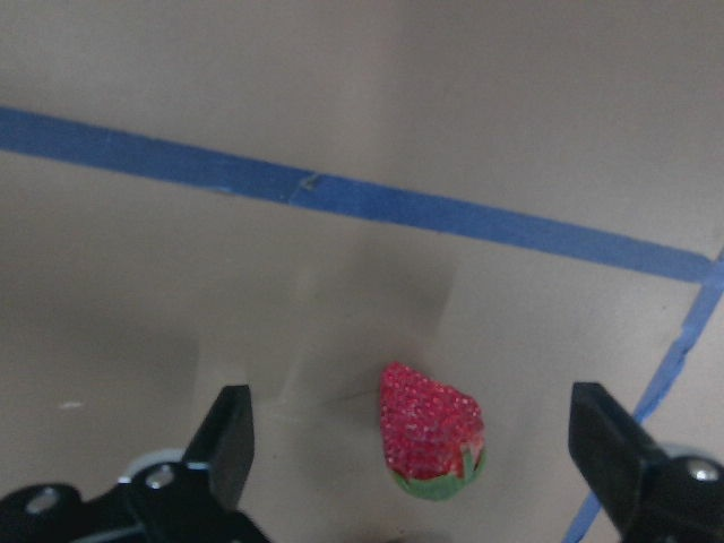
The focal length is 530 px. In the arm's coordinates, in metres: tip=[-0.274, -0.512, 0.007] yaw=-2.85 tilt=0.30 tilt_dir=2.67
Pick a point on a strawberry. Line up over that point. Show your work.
Strawberry: pixel (431, 423)
Where the gripper would land: (409, 398)
Offset right in the picture: about 0.001 m
Offset up in the picture: about 0.004 m
Picture right, in the arm's axes = (cos(yaw), sin(yaw)) = (cos(-2.85), sin(-2.85)) = (-0.958, -0.287)
Picture up, in the arm's axes = (-sin(yaw), cos(yaw)) = (0.287, -0.958)
Move = offset right * picture right + offset up * picture up = 0.001 * (-0.958, -0.287) + 0.004 * (0.287, -0.958) = (0.000, -0.004) m
New position = tip + move = (-0.274, -0.512) + (0.000, -0.004) = (-0.274, -0.516) m
Length of the move = sqrt(0.000^2 + (-0.004)^2) = 0.004 m
Lined up already (within 0.02 m)? 0.004 < 0.02, so yes
